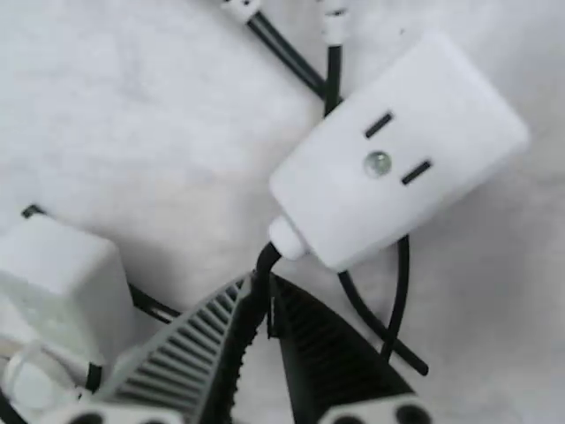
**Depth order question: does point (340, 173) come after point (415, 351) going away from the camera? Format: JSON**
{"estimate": false}

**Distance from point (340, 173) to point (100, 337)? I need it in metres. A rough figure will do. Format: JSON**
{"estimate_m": 0.09}

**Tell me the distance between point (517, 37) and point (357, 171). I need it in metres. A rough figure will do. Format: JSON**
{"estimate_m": 0.07}

